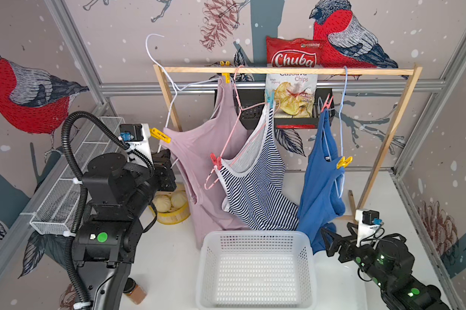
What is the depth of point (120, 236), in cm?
41.1
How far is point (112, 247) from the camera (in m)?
0.409
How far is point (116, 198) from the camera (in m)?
0.424
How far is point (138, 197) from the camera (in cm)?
48.7
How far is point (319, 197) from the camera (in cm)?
77.9
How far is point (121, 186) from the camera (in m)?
0.430
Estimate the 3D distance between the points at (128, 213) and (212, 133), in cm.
39.4
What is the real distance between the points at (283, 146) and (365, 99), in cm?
37.8
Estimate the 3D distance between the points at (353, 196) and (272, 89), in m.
0.554
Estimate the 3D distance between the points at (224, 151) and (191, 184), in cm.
12.0
